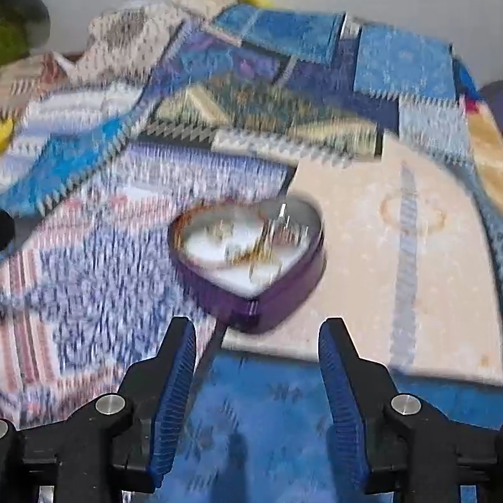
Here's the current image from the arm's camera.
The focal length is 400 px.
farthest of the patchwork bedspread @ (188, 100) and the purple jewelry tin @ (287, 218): the patchwork bedspread
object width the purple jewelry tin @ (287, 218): 8.8cm
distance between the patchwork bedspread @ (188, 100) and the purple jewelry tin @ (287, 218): 22.7cm
